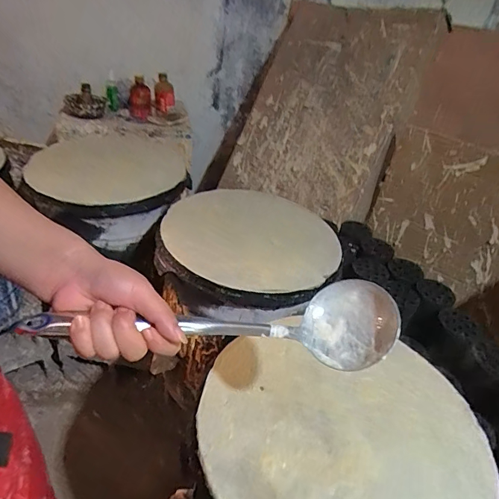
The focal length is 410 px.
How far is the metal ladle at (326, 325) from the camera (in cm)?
38.0
